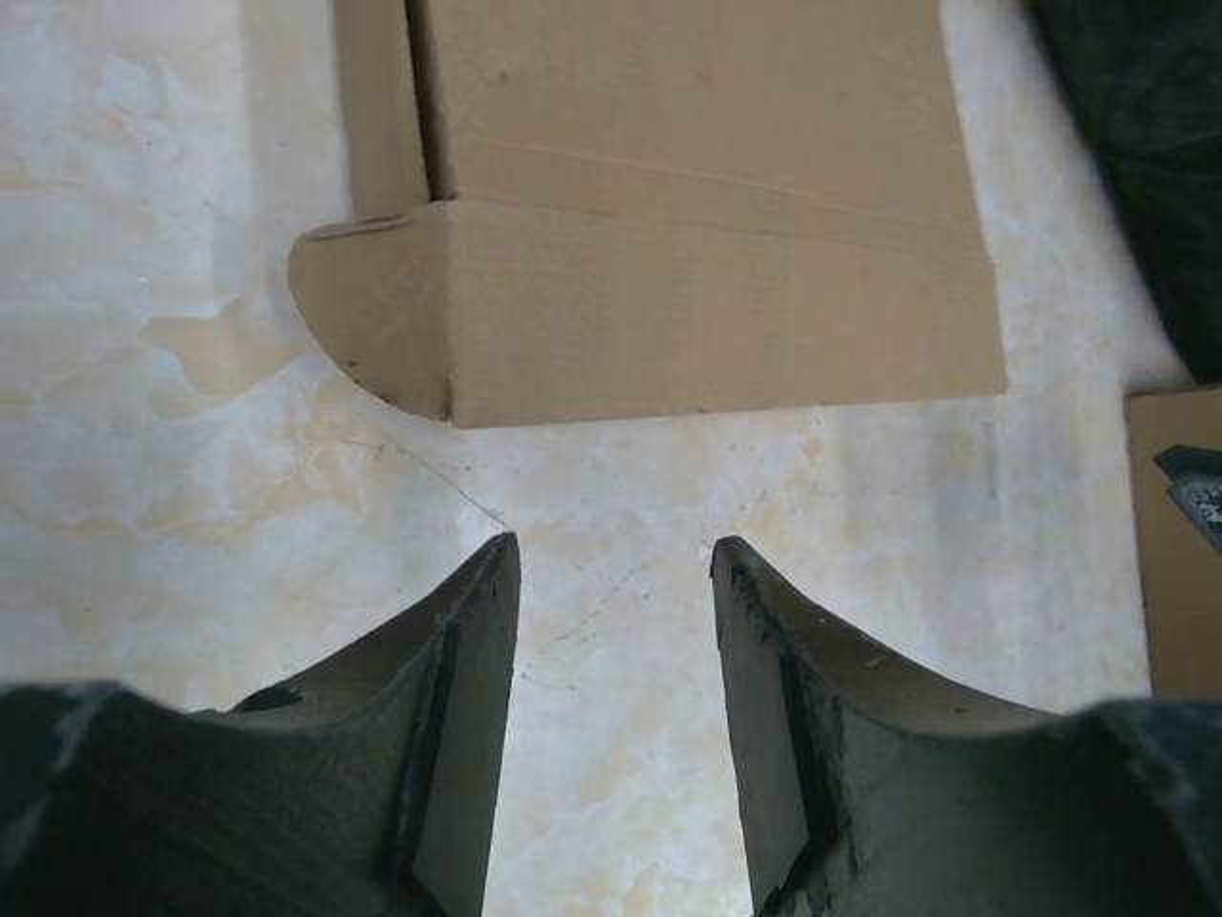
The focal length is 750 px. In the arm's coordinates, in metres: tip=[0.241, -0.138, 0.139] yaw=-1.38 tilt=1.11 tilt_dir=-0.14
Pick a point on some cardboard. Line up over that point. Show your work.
Cardboard: at (701, 209)
Where the gripper would land: (429, 559)
Error right in the image ≈ 0.064 m
Error up in the image ≈ 0.114 m
Image right, in the arm's axes = (cos(yaw), sin(yaw)) = (cos(-1.38), sin(-1.38)) = (0.190, -0.982)
Image up, in the arm's axes = (-sin(yaw), cos(yaw)) = (0.982, 0.190)
Move = error right * image right + error up * image up = 0.064 * (0.190, -0.982) + 0.114 * (0.982, 0.190) = (0.124, -0.041) m
Target = tip + move = (0.241, -0.138) + (0.124, -0.041) = (0.365, -0.179) m
Length of the move = sqrt(0.124^2 + (-0.041)^2) = 0.131 m
Lined up before the move (within 0.02 m)? 0.131 >= 0.02, so no
